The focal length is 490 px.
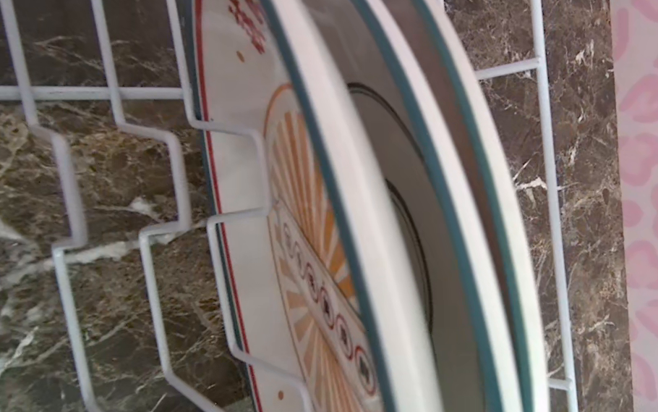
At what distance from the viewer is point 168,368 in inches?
9.16

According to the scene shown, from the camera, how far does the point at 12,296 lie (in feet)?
0.683

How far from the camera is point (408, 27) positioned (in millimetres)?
92

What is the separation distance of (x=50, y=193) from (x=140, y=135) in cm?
3.9

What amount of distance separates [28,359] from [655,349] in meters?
0.637

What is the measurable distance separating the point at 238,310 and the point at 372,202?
6.34 inches

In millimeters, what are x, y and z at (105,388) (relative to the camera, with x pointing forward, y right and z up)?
(222, -87, -70)

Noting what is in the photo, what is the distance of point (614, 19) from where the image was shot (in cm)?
54.2

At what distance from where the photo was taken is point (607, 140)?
18.48 inches

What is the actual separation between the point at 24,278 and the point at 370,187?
7.35 inches

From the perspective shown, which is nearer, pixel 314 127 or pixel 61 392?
pixel 314 127

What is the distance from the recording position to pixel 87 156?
22.1 cm

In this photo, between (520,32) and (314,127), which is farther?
(520,32)

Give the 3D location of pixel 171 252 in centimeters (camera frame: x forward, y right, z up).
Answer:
(23.7, -6.6, -2.0)

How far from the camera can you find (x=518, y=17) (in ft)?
1.259

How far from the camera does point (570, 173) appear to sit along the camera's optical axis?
1.398ft

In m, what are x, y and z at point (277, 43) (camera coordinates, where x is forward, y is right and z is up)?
(0.076, -0.007, 0.022)

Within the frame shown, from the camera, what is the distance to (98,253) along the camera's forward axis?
0.223 m

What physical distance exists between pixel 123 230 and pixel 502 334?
0.191 meters

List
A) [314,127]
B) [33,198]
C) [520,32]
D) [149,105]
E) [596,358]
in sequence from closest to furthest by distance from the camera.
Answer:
1. [314,127]
2. [33,198]
3. [149,105]
4. [520,32]
5. [596,358]

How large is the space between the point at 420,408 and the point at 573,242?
1.401 ft

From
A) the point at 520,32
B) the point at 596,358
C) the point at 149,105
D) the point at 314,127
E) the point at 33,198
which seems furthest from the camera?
the point at 596,358
